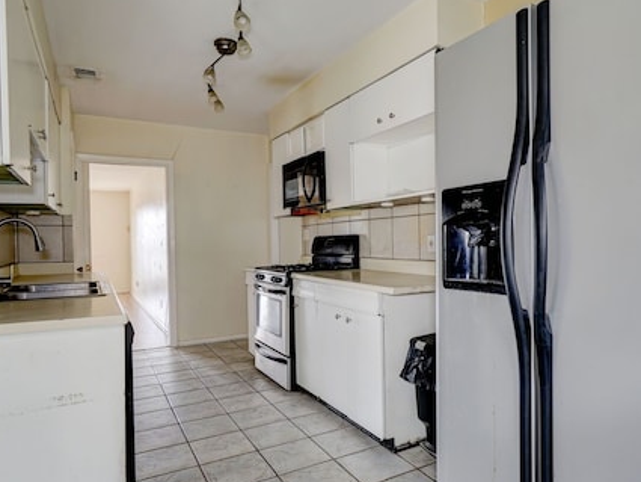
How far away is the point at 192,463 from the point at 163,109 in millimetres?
3153

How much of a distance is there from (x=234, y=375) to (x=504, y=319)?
9.49 ft

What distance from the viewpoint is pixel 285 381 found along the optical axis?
321 cm

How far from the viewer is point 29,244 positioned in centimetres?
393

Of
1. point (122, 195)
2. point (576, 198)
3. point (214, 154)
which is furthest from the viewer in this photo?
point (122, 195)

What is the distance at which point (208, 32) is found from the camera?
270 cm

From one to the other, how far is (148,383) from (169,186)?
6.74ft

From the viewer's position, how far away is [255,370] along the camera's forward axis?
378 centimetres

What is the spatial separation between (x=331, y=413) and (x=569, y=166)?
2.25 metres

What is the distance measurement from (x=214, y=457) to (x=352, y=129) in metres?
2.10

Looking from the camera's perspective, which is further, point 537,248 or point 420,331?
point 420,331

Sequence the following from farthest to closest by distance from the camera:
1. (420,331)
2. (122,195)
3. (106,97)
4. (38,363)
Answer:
(122,195) → (106,97) → (420,331) → (38,363)

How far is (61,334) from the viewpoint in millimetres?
1384

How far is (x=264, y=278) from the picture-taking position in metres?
3.52

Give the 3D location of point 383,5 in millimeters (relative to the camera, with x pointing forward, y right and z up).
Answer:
(2379, 352, 1288)

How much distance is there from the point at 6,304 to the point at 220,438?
129 centimetres

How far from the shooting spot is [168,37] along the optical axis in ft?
9.08

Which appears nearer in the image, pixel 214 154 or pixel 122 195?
pixel 214 154

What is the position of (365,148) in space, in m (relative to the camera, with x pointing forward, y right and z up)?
(2.92, 0.31, 0.62)

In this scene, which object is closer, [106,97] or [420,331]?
[420,331]

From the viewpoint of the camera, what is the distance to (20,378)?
4.38 feet

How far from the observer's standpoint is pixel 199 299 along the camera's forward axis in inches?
189

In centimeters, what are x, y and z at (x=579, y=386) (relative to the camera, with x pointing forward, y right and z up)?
(101, 63, -35)
